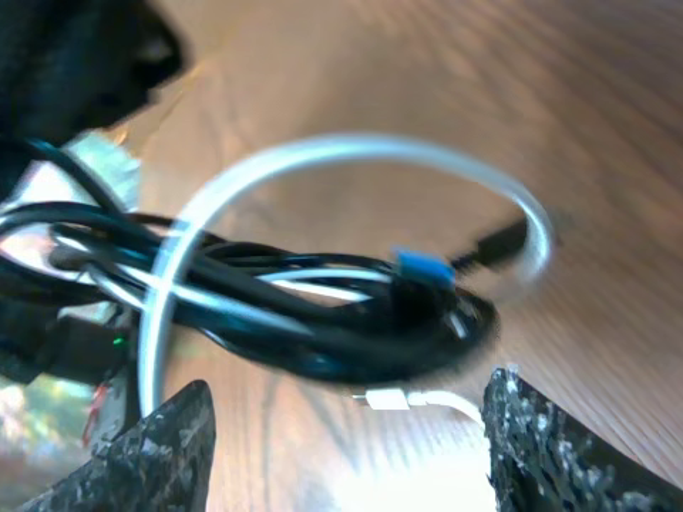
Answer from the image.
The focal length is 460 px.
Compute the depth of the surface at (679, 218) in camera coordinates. Depth: 7.3 in.
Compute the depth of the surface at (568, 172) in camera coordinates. Depth: 9.0 in.
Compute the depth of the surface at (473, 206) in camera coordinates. Depth: 10.3 in.
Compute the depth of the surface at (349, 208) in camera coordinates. Depth: 13.5 in.
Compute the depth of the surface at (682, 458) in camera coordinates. Depth: 6.1 in.
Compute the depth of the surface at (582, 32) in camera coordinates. Depth: 10.1 in.
